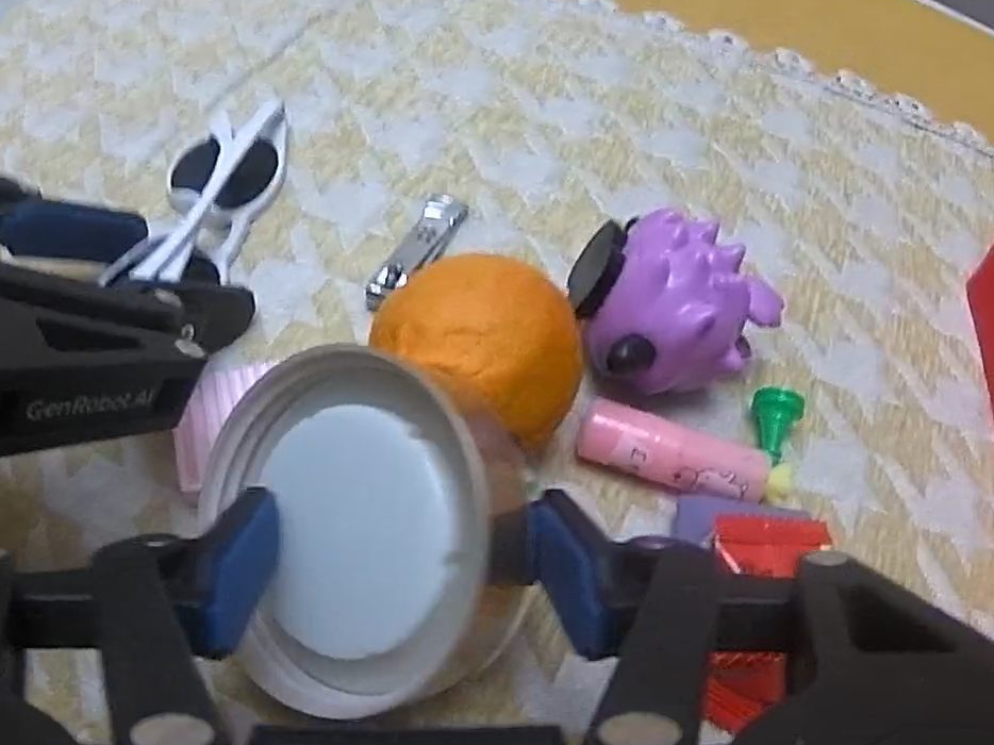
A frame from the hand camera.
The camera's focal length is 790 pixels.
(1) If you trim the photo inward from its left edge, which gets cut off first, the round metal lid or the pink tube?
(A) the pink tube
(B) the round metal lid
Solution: (B) the round metal lid
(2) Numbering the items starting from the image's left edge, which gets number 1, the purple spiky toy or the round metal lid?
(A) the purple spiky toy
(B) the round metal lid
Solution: (B) the round metal lid
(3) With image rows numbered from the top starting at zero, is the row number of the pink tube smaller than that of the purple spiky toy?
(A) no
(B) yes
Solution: (A) no
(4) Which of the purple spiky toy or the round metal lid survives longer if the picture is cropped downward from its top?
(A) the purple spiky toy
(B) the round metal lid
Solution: (B) the round metal lid
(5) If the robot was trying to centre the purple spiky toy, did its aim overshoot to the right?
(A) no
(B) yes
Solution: (A) no
